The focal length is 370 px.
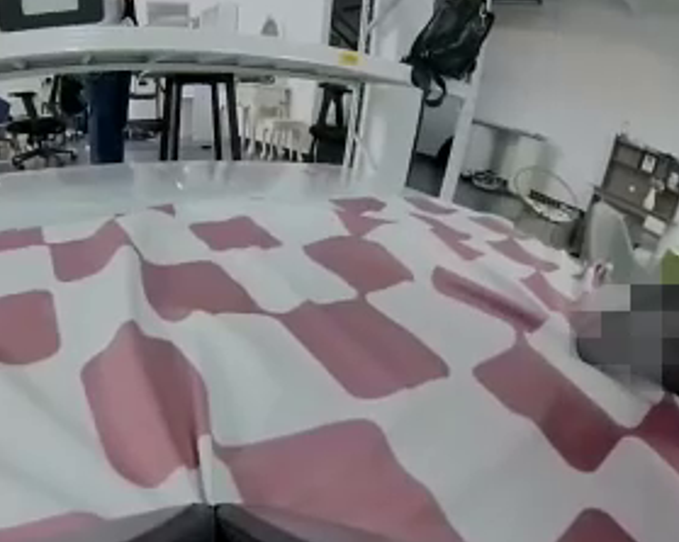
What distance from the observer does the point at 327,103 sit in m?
3.061

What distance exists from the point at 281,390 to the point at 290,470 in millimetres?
40

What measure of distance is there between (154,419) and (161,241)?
0.182 meters

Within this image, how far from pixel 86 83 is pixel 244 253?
2475 mm

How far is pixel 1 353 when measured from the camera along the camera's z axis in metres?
0.127

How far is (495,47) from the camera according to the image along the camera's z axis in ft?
16.406

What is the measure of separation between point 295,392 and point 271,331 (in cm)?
4.6

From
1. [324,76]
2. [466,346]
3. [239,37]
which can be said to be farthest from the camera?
[324,76]

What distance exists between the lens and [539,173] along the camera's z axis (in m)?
5.006

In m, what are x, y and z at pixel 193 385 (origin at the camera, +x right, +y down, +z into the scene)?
(-0.064, 0.051, 0.150)

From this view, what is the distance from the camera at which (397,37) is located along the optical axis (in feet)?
5.436

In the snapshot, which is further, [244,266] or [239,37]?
[239,37]

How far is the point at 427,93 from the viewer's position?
1158mm

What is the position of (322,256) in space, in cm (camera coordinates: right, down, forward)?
(-1.4, -1.2, 31.1)

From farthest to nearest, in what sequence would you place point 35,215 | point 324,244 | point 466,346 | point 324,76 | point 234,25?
1. point 234,25
2. point 324,76
3. point 35,215
4. point 324,244
5. point 466,346

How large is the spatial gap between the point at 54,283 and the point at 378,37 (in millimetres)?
1914

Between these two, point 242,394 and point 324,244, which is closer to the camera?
point 242,394

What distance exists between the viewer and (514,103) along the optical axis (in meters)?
5.052

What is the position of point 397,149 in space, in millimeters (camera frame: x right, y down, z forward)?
(302, -599, 1900)

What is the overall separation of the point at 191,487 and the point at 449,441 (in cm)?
11.8

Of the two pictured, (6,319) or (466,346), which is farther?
(466,346)

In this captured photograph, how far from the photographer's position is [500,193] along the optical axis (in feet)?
16.552

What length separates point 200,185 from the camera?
3.414 ft
